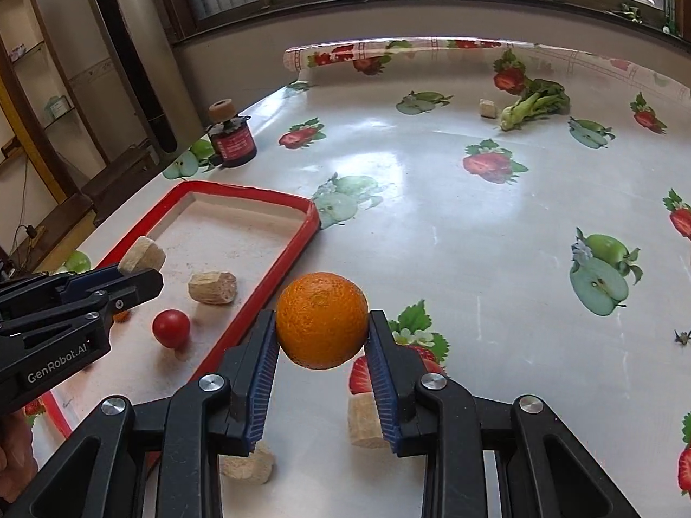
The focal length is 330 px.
* **the orange located at column 321, row 313 span across (mm):** 31
